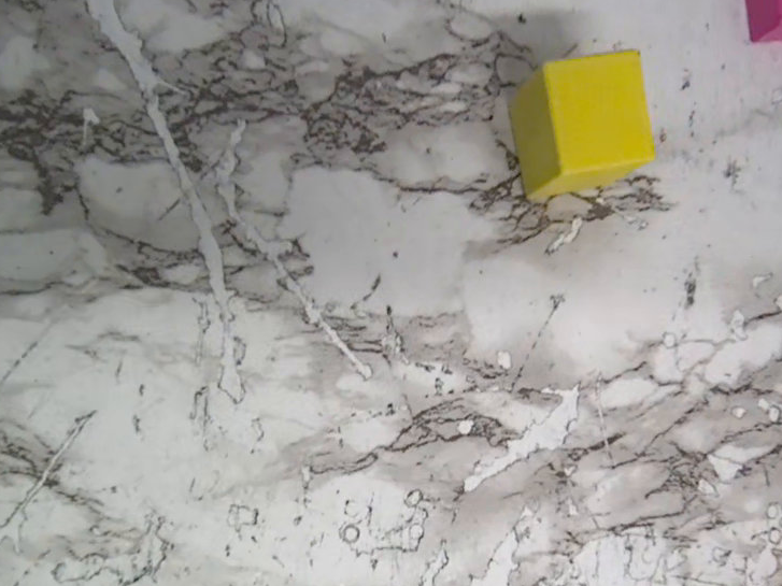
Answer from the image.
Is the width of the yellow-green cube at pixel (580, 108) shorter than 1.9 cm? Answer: no
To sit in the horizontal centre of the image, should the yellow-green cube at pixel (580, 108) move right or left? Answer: left
